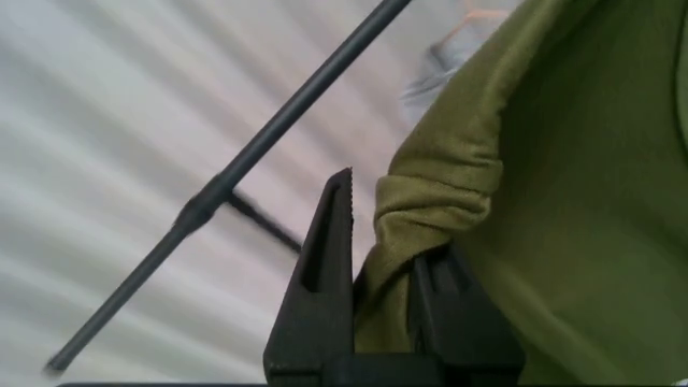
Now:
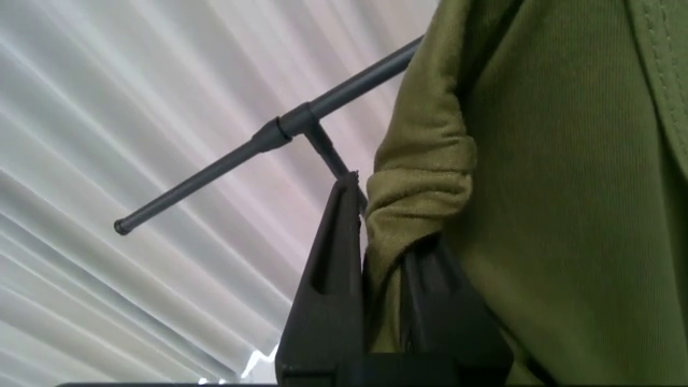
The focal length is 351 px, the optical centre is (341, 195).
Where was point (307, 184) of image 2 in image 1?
[254, 252]
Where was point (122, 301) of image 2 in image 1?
out of view
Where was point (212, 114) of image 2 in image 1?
[134, 212]
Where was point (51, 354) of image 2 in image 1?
out of view
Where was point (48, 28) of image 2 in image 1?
out of view
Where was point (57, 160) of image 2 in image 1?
out of view
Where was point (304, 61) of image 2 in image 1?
[216, 136]
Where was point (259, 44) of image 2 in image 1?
[166, 132]
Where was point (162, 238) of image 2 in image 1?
[112, 360]
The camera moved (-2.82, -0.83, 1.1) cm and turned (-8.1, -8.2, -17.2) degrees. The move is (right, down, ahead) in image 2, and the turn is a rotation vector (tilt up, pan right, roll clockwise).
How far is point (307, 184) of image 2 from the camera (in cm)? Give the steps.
Match in image 1: (254, 252)
Lens distortion: small
With the camera's turn undone = (254, 252) rotated by (8.1, 8.2, 17.2) degrees = (301, 182)
Disparity in x = 301 - 307 = -6 px, too small to triangulate
Depth by eye ≈ 123.9 cm
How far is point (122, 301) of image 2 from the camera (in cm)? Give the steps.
Match in image 1: out of view, so can't triangulate
Depth by eye ≈ 143.6 cm
